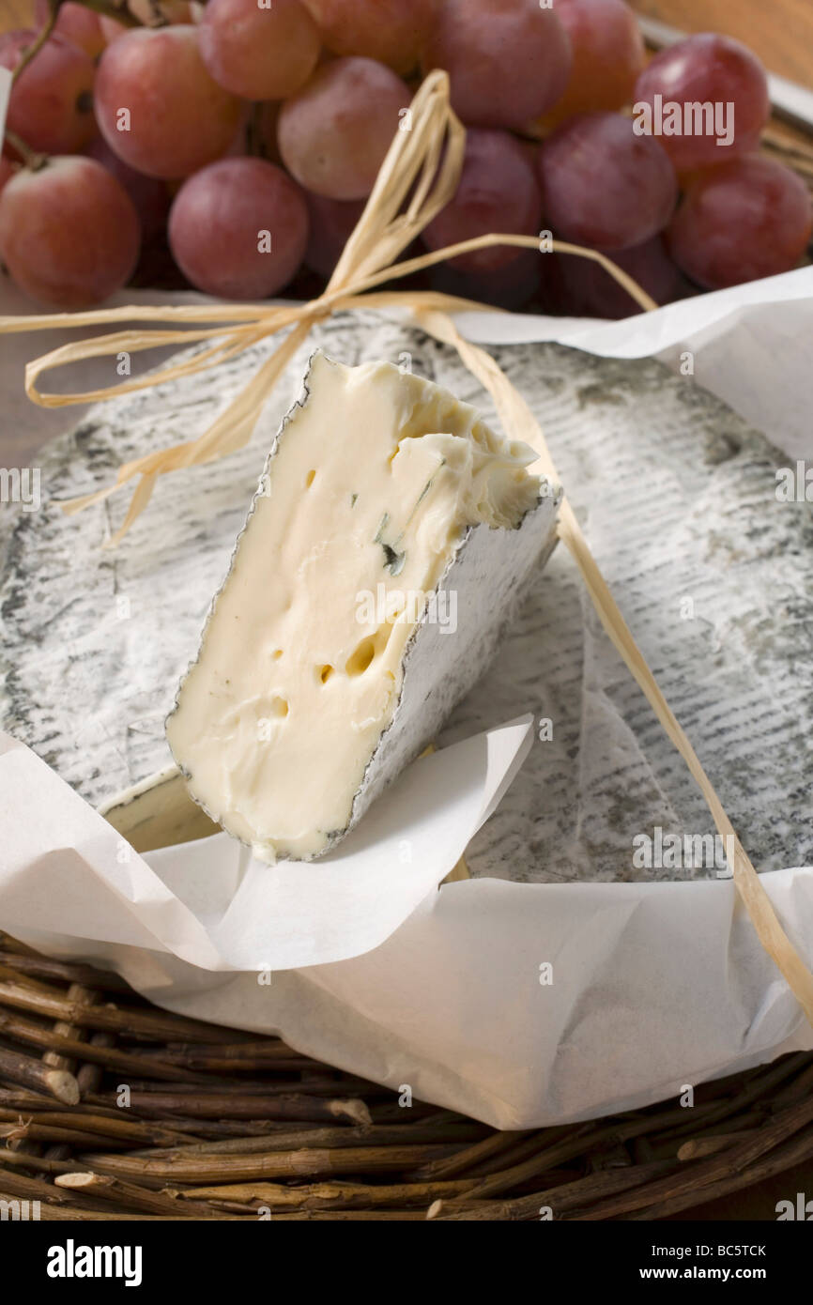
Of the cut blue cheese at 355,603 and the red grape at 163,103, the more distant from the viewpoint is the red grape.
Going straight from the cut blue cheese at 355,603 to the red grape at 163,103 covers 11cm.
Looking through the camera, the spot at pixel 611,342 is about 30cm away.
